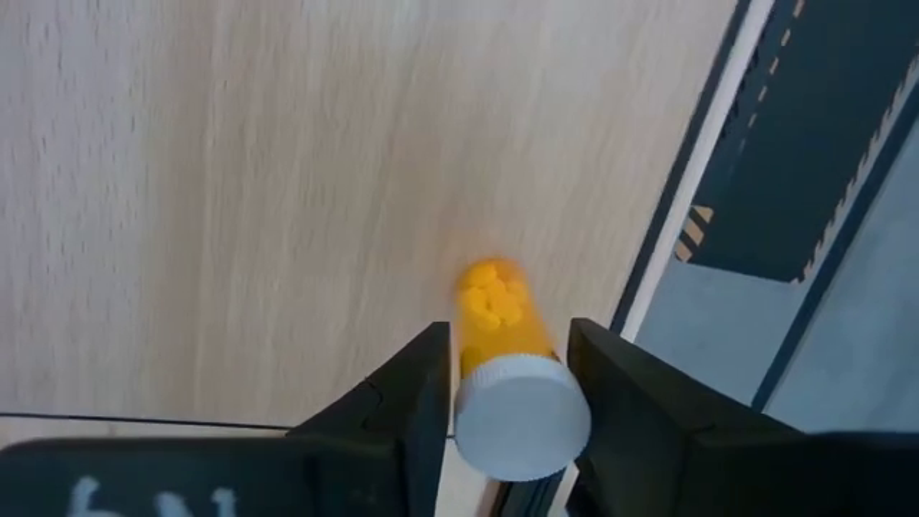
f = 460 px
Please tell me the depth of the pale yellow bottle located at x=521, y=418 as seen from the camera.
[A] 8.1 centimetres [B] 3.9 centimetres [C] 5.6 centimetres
A
